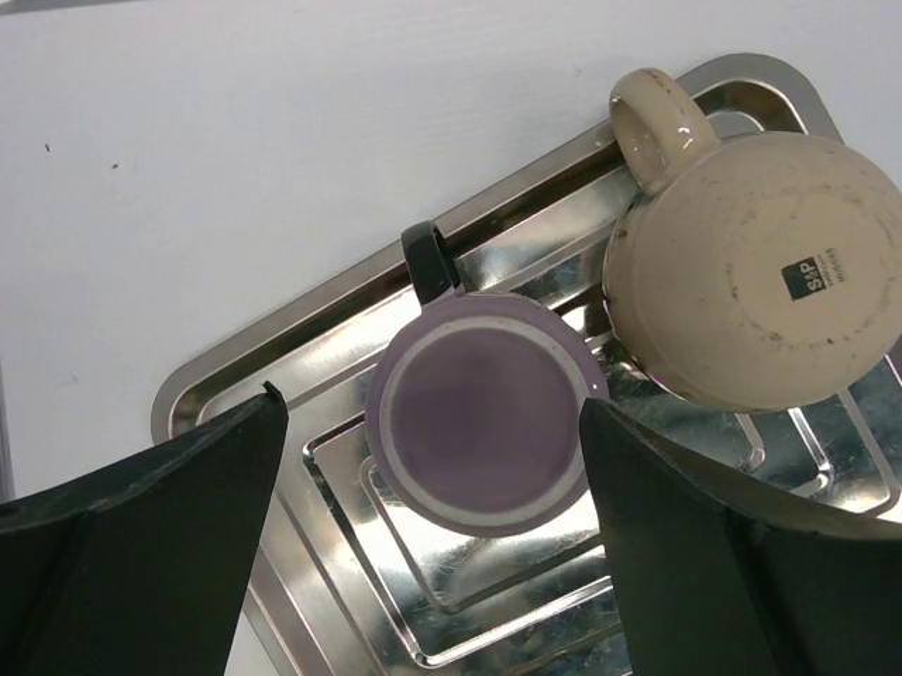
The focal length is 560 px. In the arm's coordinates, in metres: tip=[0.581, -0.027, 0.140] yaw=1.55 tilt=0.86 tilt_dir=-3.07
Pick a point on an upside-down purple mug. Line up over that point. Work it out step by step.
Upside-down purple mug: at (486, 411)
Going straight down, the gripper lands at: (443, 394)
Error right in the image ~ 0.014 m
Error up in the image ~ -0.006 m
Image right, in the arm's axes = (cos(yaw), sin(yaw)) = (cos(1.55), sin(1.55)) = (0.021, 1.000)
Image up, in the arm's axes = (-sin(yaw), cos(yaw)) = (-1.000, 0.021)
Move = error right * image right + error up * image up = 0.014 * (0.021, 1.000) + (-0.006) * (-1.000, 0.021) = (0.006, 0.014) m
New position = tip + move = (0.581, -0.027) + (0.006, 0.014) = (0.587, -0.013) m
Length of the move = sqrt(0.006**2 + 0.014**2) = 0.015 m
Lined up already (within 0.02 m)? 0.015 < 0.02, so yes
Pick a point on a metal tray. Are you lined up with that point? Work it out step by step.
Metal tray: at (282, 380)
Going straight down, the gripper lands at: (443, 394)
Error right in the image ~ -0.092 m
Error up in the image ~ -0.006 m, after correcting for the viewing angle (in raw pixels, the point is above the landing spot)
Image right, in the arm's axes = (cos(yaw), sin(yaw)) = (cos(1.55), sin(1.55)) = (0.021, 1.000)
Image up, in the arm's axes = (-sin(yaw), cos(yaw)) = (-1.000, 0.021)
Move = error right * image right + error up * image up = -0.092 * (0.021, 1.000) + (-0.006) * (-1.000, 0.021) = (0.004, -0.092) m
New position = tip + move = (0.581, -0.027) + (0.004, -0.092) = (0.585, -0.119) m
Length of the move = sqrt(0.004**2 + (-0.092)**2) = 0.092 m
Lined up (within 0.02 m)? 0.092 >= 0.02, so no
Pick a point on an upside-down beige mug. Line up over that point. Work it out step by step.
Upside-down beige mug: at (754, 268)
Going straight down, the gripper lands at: (443, 394)
Error right in the image ~ 0.093 m
Error up in the image ~ 0.040 m
Image right, in the arm's axes = (cos(yaw), sin(yaw)) = (cos(1.55), sin(1.55)) = (0.021, 1.000)
Image up, in the arm's axes = (-sin(yaw), cos(yaw)) = (-1.000, 0.021)
Move = error right * image right + error up * image up = 0.093 * (0.021, 1.000) + 0.040 * (-1.000, 0.021) = (-0.038, 0.094) m
New position = tip + move = (0.581, -0.027) + (-0.038, 0.094) = (0.543, 0.067) m
Length of the move = sqrt((-0.038)**2 + 0.094**2) = 0.101 m
Lined up already (within 0.02 m)? 0.101 >= 0.02, so no
